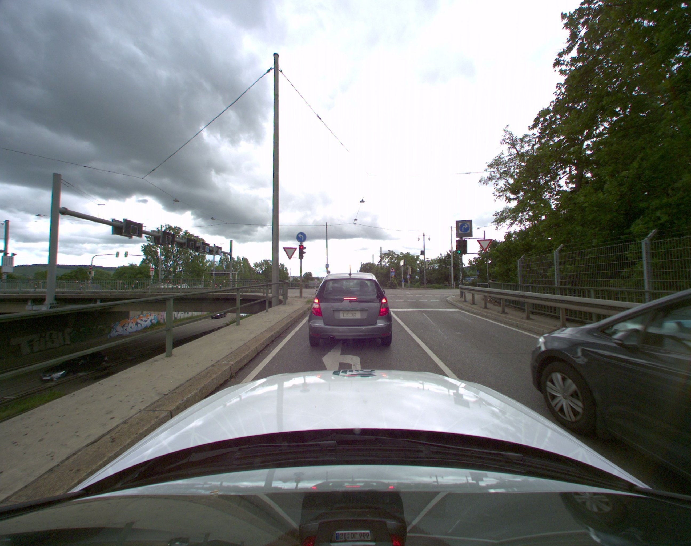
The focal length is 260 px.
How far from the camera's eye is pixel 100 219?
19.8m

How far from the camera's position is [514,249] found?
14309 millimetres

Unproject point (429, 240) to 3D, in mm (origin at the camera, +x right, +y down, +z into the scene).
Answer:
(8927, -3471, 29353)

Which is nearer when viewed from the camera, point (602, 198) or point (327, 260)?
point (602, 198)

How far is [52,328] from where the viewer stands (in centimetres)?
2917

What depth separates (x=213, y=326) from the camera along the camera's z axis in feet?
148

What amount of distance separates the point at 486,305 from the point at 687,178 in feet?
20.8

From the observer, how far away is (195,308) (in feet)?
60.0

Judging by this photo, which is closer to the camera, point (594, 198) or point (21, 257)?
point (594, 198)

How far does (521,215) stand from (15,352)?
1914 inches

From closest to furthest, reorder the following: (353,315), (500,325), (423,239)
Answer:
(353,315) → (500,325) → (423,239)

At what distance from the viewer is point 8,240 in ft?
128

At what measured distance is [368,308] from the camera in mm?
5144

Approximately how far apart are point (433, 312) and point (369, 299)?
18.9ft

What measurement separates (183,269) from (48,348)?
4865 cm

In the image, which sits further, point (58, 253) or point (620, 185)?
point (58, 253)

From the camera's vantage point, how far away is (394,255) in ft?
243

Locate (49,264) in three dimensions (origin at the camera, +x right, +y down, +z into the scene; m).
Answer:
(-19.24, -0.43, 16.55)

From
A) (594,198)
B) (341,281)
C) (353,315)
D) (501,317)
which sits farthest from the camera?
(594,198)

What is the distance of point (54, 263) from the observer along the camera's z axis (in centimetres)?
1659

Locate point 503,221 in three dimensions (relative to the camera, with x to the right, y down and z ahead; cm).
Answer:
(1185, -383, 2005)

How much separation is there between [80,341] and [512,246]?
4738cm

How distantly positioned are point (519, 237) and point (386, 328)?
52.0 ft
